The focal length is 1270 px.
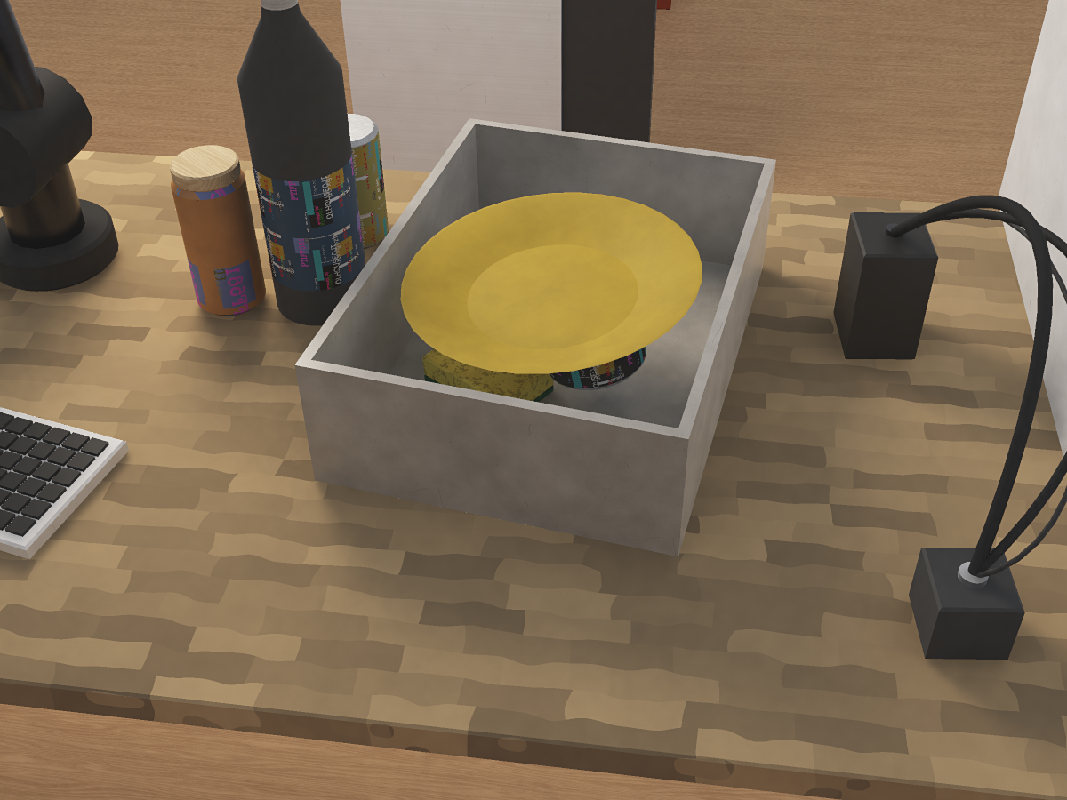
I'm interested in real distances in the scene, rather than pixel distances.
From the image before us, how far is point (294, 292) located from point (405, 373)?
0.445ft

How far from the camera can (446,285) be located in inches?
42.38

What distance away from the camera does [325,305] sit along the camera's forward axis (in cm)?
117.5

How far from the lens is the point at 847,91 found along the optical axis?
327.7 cm

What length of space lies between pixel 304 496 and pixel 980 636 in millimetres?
517

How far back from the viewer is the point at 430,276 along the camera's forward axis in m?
1.08

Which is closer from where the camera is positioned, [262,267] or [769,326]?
[769,326]

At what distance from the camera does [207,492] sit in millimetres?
1022

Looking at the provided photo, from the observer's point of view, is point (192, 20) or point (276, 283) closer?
point (276, 283)

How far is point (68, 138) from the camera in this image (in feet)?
3.90

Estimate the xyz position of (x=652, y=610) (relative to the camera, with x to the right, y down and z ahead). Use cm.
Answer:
(8.6, 15.3, 92.2)

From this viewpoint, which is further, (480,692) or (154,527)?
(154,527)

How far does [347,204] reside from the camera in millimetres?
1129

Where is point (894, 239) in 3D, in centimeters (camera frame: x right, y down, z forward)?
(30.7, -13.7, 108.4)

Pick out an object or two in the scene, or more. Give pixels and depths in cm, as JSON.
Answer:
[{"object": "plate", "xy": [551, 283], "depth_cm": 107.4}]

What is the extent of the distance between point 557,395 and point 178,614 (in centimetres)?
36.8

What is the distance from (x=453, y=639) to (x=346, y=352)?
257 mm

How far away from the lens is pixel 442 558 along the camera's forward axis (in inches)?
37.94
